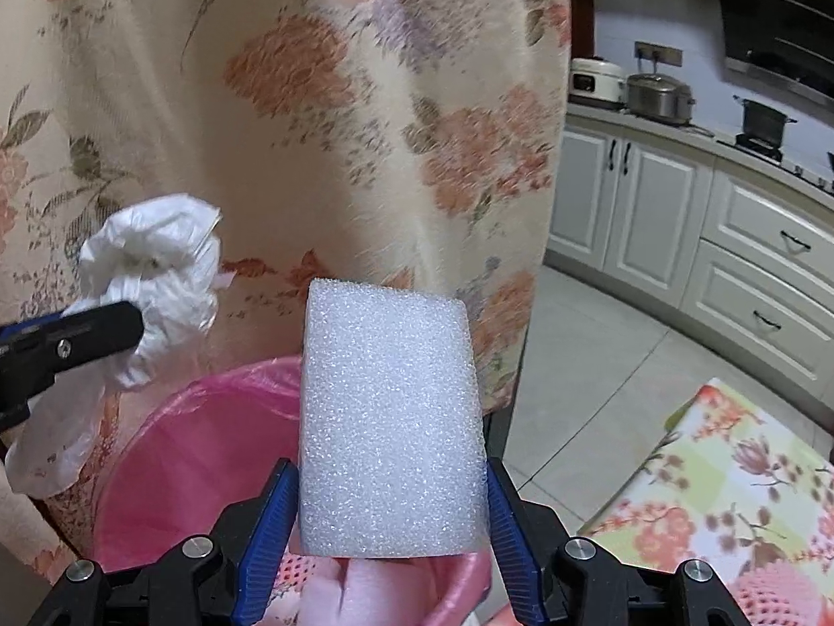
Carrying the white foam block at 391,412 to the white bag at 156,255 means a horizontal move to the left in the frame.
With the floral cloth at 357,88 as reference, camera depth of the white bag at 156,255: closer.
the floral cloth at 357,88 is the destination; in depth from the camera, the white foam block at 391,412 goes farther
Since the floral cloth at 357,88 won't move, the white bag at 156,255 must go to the right in the image to meet it.
